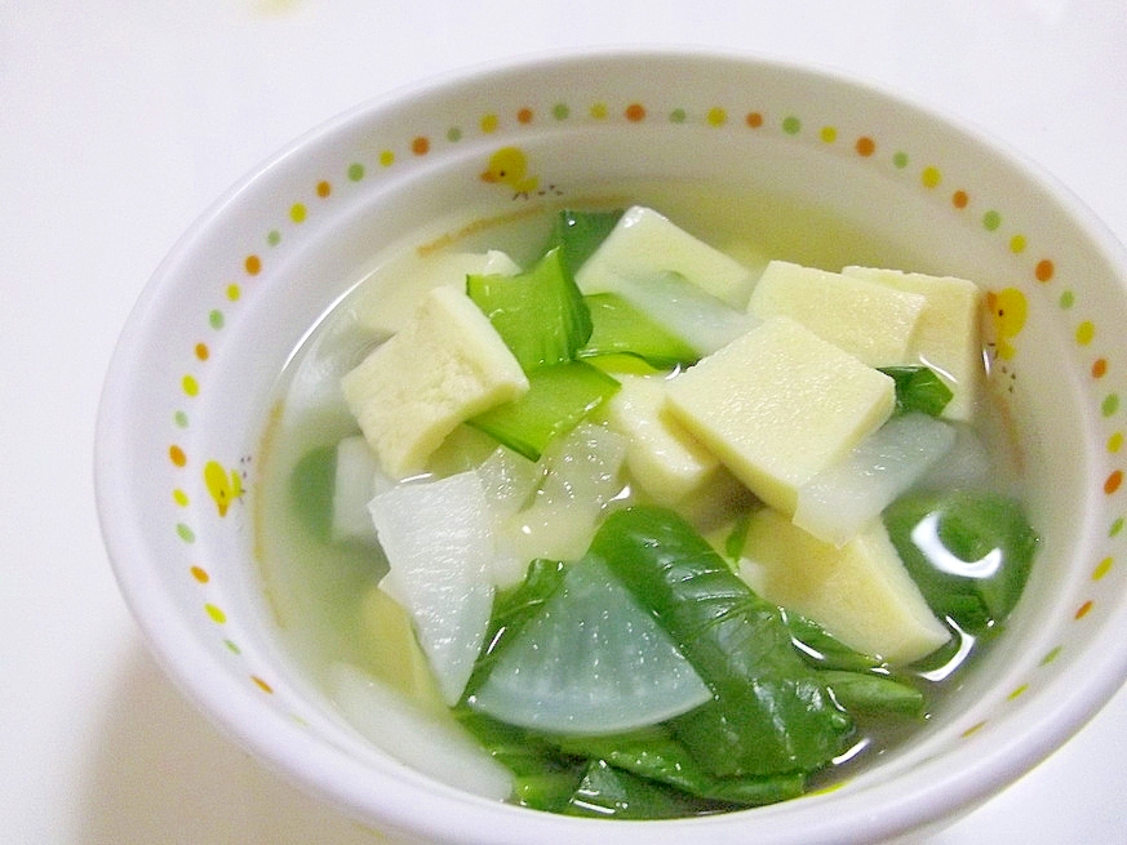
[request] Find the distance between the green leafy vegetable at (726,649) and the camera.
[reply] 7.3 inches
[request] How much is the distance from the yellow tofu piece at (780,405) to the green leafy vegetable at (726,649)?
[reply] 1.5 inches
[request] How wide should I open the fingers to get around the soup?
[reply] 4.2 inches
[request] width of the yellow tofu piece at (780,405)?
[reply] 1.1 inches
